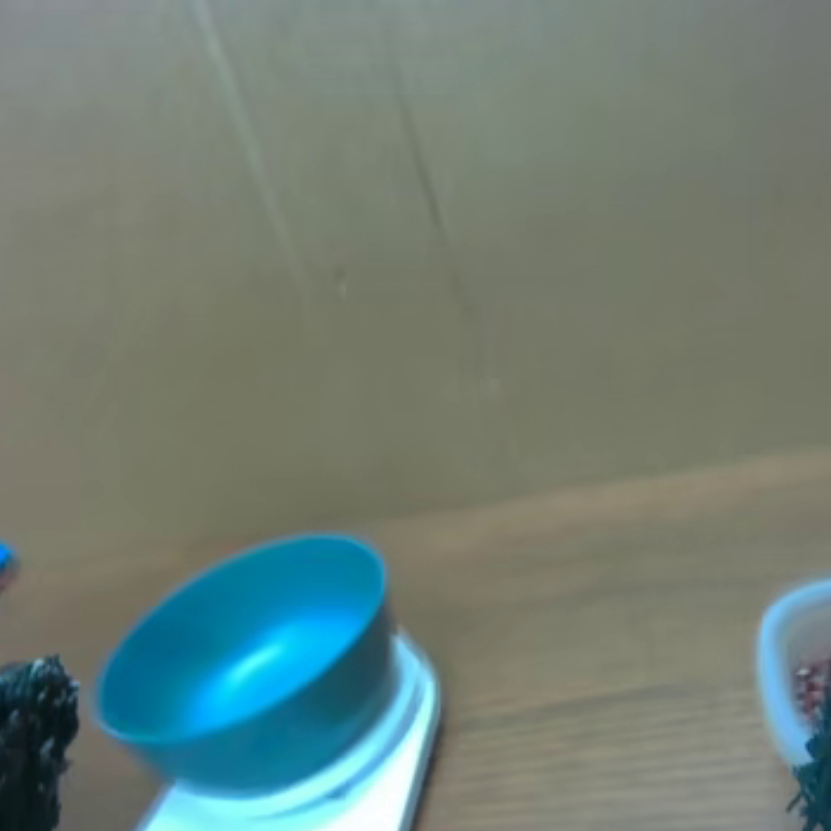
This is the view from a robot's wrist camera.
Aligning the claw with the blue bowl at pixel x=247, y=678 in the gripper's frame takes 13.2 cm to the left and 27.7 cm down.
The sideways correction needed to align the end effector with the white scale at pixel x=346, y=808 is 5.5 cm to the left.
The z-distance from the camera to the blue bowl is 48.5 cm.
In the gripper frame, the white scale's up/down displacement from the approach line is 26.7 cm down.
